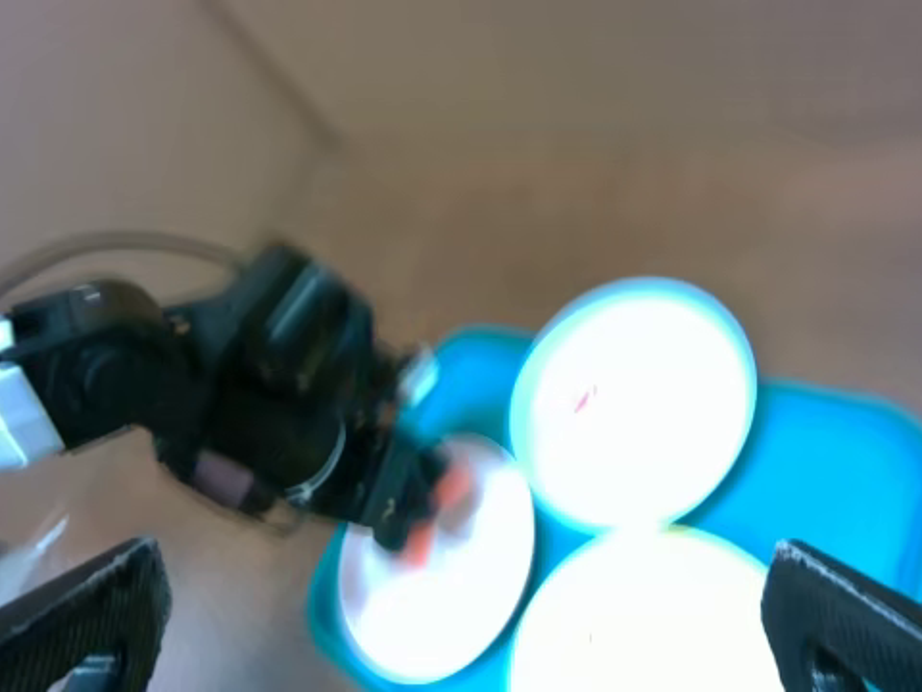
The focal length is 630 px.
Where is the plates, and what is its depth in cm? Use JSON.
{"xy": [632, 406], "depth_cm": 46.5}
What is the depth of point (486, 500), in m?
0.492
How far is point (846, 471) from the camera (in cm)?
37.1
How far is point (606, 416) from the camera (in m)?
0.473
